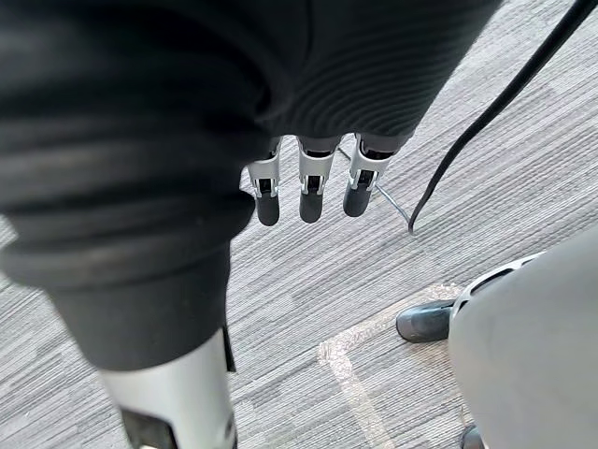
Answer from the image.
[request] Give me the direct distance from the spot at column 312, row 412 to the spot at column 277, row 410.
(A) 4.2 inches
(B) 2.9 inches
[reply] (B)
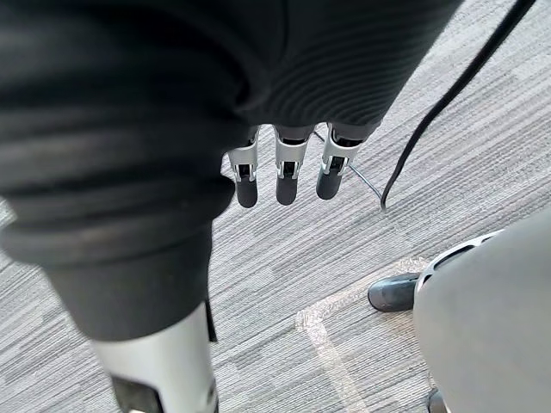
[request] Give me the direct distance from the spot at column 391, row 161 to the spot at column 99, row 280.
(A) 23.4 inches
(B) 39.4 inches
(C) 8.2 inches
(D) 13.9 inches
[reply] (A)
